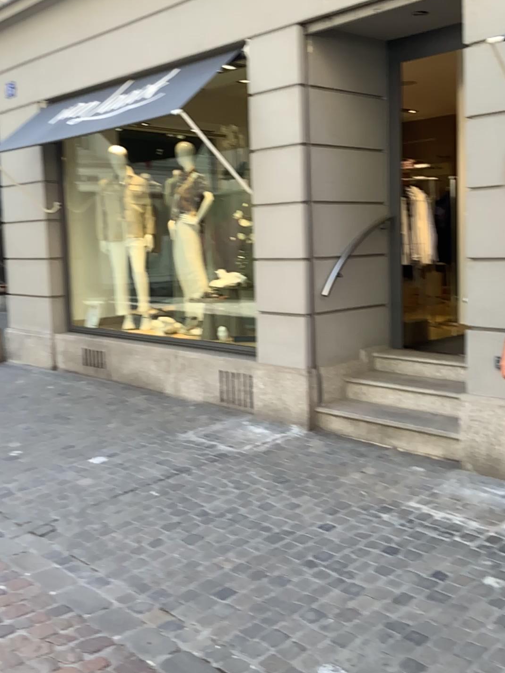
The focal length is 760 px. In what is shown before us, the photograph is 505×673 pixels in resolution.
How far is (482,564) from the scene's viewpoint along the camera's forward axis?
10.9 ft

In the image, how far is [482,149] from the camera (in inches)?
166

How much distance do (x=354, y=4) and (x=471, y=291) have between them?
203 cm

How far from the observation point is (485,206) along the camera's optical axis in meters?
4.24

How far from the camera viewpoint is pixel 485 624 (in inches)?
113

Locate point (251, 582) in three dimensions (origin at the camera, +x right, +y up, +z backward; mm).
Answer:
(-1, -1052, -3310)

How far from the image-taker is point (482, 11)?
4108mm

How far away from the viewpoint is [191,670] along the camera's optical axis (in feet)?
8.87

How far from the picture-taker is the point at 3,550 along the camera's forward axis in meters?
3.74

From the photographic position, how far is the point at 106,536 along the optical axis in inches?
152

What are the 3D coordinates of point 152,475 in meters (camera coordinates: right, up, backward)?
(-0.60, -0.84, -4.67)

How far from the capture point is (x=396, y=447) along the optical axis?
195 inches

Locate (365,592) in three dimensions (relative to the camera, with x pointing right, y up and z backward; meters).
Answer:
(0.47, -1.05, -3.16)
